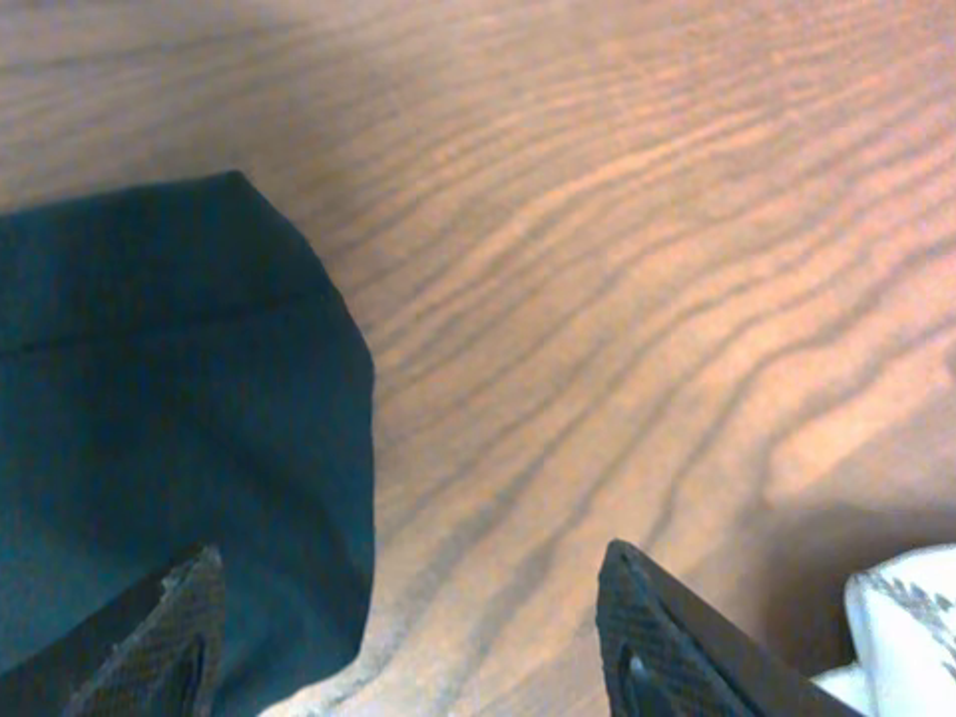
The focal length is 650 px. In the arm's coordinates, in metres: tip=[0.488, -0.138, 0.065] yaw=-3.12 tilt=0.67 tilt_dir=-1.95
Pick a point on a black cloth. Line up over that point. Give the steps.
Black cloth: at (78, 367)
Going straight down, the gripper lands at: (326, 541)
Offset right in the image ≈ -0.060 m
Offset up in the image ≈ 0.040 m
Image right, in the arm's axes = (cos(yaw), sin(yaw)) = (cos(-3.12), sin(-3.12)) = (-1.000, -0.022)
Image up, in the arm's axes = (-sin(yaw), cos(yaw)) = (0.022, -1.000)
Move = offset right × image right + offset up × image up = -0.060 × (-1.000, -0.022) + 0.040 × (0.022, -1.000) = (0.061, -0.039) m
New position = tip + move = (0.488, -0.138) + (0.061, -0.039) = (0.549, -0.177) m
Length of the move = √(0.061² + (-0.039)²) = 0.072 m
Already lined up (within 0.02 m)? 0.072 ≥ 0.02, so no
